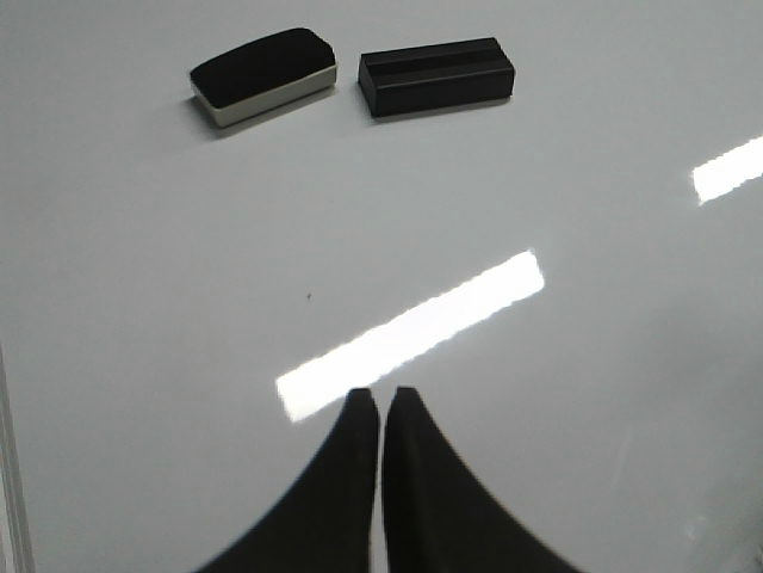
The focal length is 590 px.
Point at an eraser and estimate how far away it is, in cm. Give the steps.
Location: (264, 75)
Edge pixels: (199, 99), (331, 48)
Apparent span = sqrt((331 - 199)^2 + (99 - 48)^2) = 142 px
Physical span: about 11.7 cm
Distance from the camera = focal length * physical span / apparent span = 590 * 11.7 / 142 = 48.6 cm
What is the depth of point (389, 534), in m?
0.101
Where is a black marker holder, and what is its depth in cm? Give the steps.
Location: (436, 75)
Edge pixels: (360, 87), (513, 68)
Apparent span = sqrt((513 - 360)^2 + (87 - 68)^2) = 154 px
Physical span: about 12.7 cm
Distance from the camera = focal length * physical span / apparent span = 590 * 12.7 / 154 = 48.7 cm
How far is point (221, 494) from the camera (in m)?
0.318
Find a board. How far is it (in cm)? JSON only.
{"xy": [537, 142], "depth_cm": 47.8}
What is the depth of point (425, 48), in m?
0.501
